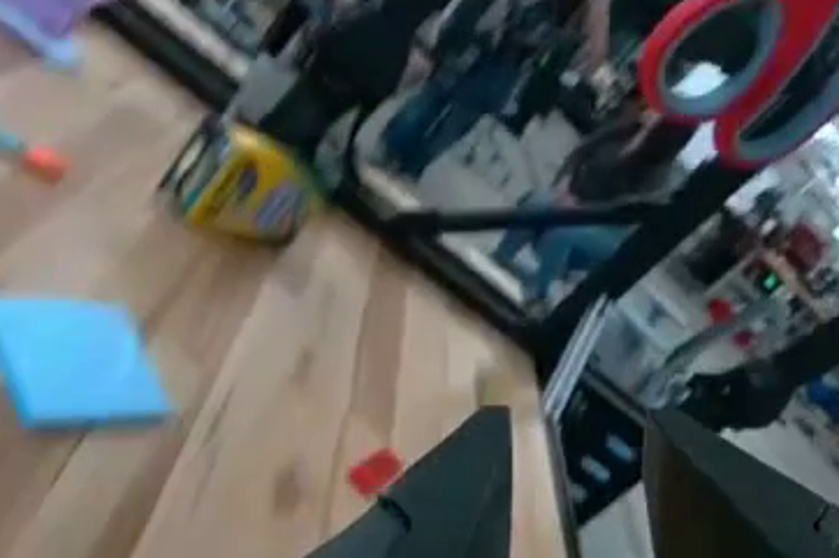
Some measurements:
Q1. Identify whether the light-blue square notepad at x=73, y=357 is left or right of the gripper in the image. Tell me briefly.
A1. The light-blue square notepad at x=73, y=357 is positioned to the gripper's left.

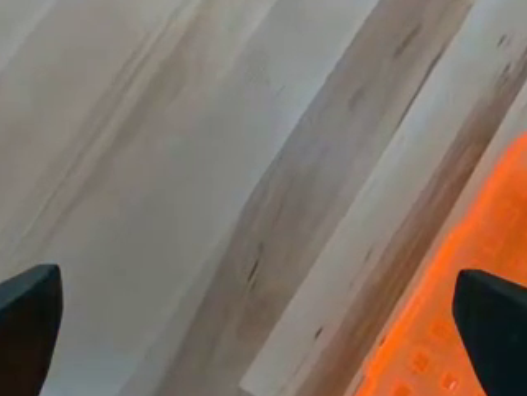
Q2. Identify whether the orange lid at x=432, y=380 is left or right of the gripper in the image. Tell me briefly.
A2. The orange lid at x=432, y=380 is positioned to the gripper's right.

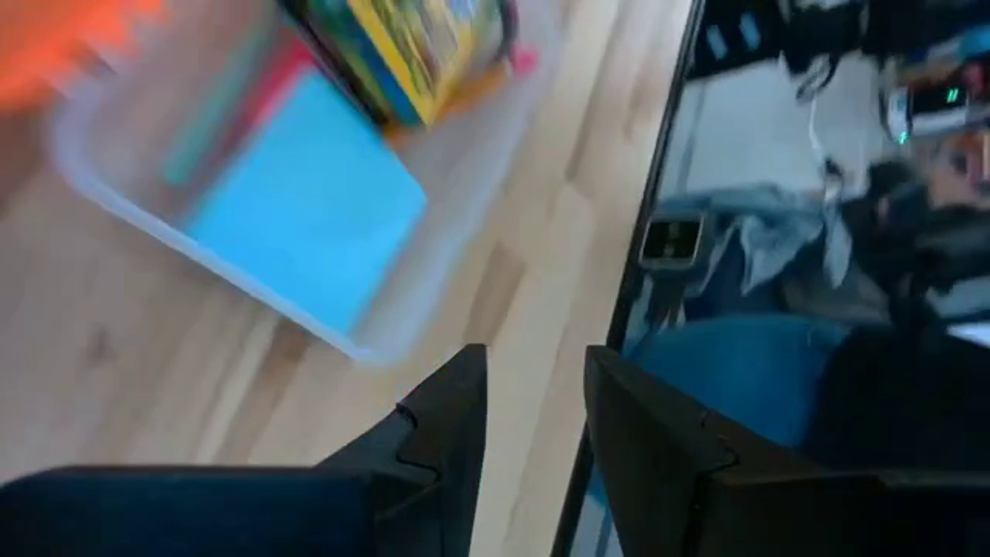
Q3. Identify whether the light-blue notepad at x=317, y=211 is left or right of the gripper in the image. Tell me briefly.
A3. The light-blue notepad at x=317, y=211 is positioned to the gripper's left.

